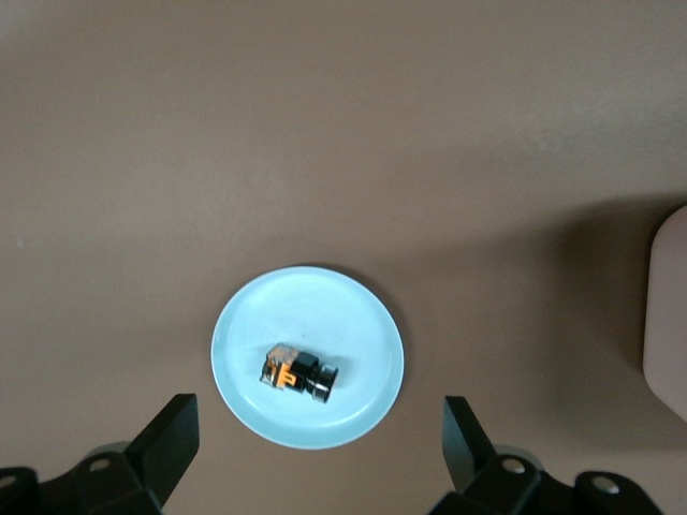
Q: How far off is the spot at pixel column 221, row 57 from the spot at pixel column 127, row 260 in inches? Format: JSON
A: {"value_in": 8.3}
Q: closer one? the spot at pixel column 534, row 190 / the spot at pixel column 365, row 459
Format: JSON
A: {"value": "spot at pixel column 534, row 190"}
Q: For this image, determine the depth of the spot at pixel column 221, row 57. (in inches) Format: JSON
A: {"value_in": 14.3}
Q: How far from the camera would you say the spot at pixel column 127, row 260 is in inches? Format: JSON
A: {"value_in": 15.9}
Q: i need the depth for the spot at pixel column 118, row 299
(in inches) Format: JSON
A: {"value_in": 16.3}
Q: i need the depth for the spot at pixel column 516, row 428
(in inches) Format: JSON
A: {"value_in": 16.5}
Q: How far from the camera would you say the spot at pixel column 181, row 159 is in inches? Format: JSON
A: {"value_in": 15.1}
